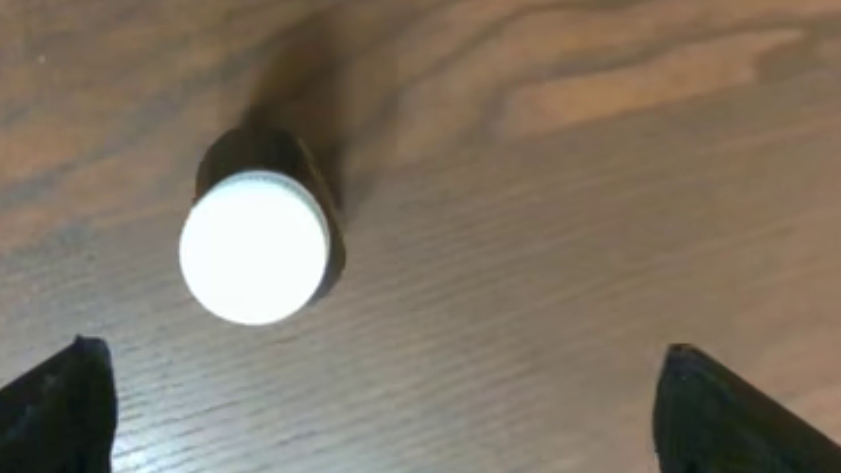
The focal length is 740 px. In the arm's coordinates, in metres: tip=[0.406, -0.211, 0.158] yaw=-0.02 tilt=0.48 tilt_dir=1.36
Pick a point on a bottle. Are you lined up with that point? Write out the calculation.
Bottle: pixel (257, 242)
Going straight down, the gripper lands at: (340, 248)
Gap right in the picture ≈ -0.020 m
Gap up in the picture ≈ 0.015 m
Picture right, in the arm's axes = (cos(yaw), sin(yaw)) = (cos(-0.02), sin(-0.02)) = (1.000, -0.020)
Picture up, in the arm's axes = (-sin(yaw), cos(yaw)) = (0.020, 1.000)
Move = gap right × picture right + gap up × picture up = -0.020 × (1.000, -0.020) + 0.015 × (0.020, 1.000) = (-0.020, 0.015) m
Target = tip + move = (0.406, -0.211) + (-0.020, 0.015) = (0.386, -0.196) m
Length of the move = √((-0.020)² + 0.015²) = 0.025 m
Lined up (within 0.02 m)? 0.025 ≥ 0.02, so no
